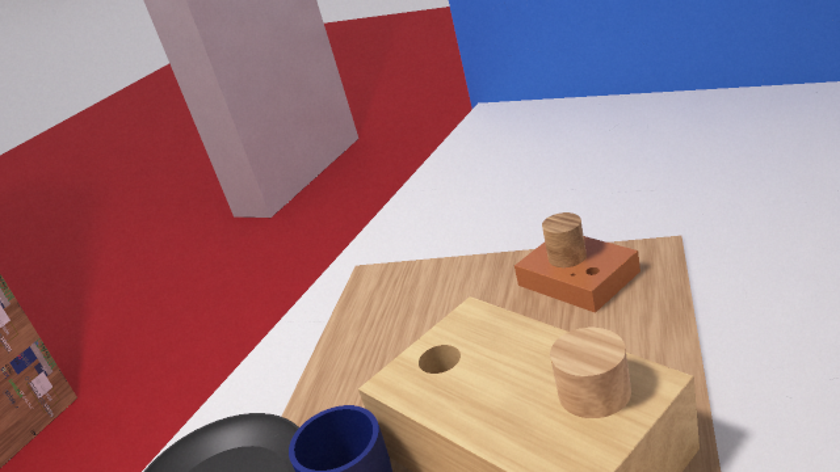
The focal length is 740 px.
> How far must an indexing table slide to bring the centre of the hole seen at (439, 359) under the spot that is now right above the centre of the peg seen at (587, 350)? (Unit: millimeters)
115
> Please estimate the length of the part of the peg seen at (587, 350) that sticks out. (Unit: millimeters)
34
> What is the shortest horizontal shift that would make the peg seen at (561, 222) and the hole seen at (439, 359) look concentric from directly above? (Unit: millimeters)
196
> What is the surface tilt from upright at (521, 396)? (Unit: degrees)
90
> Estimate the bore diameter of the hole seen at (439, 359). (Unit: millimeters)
31
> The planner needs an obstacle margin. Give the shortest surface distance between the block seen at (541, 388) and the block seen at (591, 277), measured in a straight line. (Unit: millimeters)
91
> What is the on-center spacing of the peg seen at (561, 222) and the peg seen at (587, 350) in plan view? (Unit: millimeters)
221
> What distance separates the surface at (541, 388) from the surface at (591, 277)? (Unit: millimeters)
185
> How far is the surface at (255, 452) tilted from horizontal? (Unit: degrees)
1
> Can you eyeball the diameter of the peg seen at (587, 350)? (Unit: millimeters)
45
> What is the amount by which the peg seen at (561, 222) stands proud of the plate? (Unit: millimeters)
37
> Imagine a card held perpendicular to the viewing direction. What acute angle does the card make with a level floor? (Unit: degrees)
61
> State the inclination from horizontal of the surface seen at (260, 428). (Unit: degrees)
35
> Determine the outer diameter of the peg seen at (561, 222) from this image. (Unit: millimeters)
34
